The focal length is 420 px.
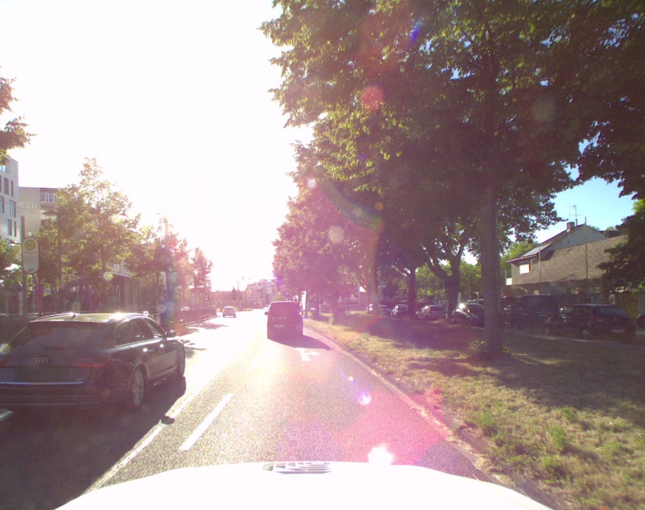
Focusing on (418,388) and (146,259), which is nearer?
(418,388)

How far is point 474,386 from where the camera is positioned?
703 cm

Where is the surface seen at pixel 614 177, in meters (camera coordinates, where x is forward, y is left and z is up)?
(8.27, -5.25, 1.33)

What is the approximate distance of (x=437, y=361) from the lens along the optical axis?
9.92 metres

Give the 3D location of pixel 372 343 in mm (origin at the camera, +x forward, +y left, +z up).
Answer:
(15011, -1741, -3198)

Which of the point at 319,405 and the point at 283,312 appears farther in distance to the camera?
the point at 283,312

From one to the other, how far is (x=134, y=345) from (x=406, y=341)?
463 inches

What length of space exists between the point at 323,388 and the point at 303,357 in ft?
16.1

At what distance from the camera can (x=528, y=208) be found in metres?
24.6

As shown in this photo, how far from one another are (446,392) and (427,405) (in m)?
0.73

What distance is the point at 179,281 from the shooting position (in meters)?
36.8

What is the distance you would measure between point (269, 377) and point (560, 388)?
5.60m

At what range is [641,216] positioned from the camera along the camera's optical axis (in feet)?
92.4

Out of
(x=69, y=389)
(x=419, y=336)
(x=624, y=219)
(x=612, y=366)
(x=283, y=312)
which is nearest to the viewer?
(x=69, y=389)

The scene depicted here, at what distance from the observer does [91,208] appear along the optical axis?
55.0ft

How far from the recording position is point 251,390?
7.63 metres

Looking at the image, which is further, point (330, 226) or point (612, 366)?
point (330, 226)

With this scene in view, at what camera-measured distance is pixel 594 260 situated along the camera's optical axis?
39574mm

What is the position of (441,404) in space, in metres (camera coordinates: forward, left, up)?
(6.06, -1.72, -2.17)

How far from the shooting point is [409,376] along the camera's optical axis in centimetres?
832

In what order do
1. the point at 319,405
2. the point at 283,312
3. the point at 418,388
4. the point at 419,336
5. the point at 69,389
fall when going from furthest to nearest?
1. the point at 283,312
2. the point at 419,336
3. the point at 418,388
4. the point at 319,405
5. the point at 69,389

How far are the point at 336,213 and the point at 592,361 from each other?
1068cm

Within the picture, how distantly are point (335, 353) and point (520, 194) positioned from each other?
7.51 m
